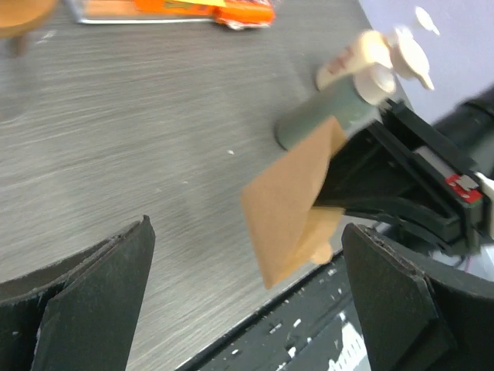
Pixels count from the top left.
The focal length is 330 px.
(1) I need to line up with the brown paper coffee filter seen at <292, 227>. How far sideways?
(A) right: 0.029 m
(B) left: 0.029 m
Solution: (A)
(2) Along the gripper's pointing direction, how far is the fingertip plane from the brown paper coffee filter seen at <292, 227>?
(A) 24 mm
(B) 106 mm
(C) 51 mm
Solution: (C)
